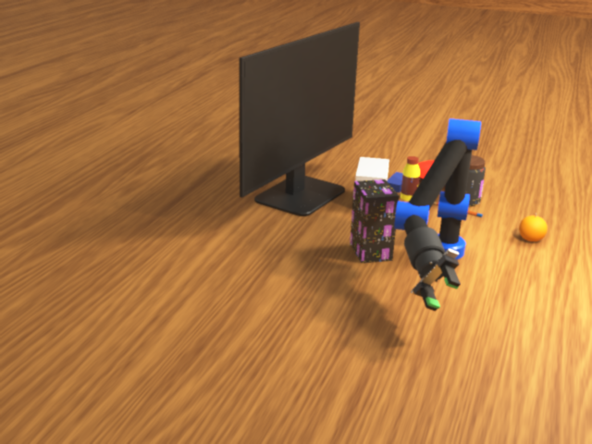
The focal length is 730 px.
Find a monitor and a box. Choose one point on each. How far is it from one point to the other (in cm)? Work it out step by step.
Monitor: at (296, 117), depth ≈ 182.3 cm
Box: at (374, 220), depth ≈ 159.4 cm
Difference in the image plane ≈ 30.8 cm
Depth difference = 182.3 − 159.4 = 22.9 cm
Distance = √(difference in the image plane² + depth difference²) = √(30.8² + 22.9²) = 38.4 cm
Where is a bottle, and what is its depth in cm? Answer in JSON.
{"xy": [410, 178], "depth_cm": 192.1}
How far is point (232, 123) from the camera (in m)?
2.482
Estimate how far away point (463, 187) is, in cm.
158.4
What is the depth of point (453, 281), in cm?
131.5
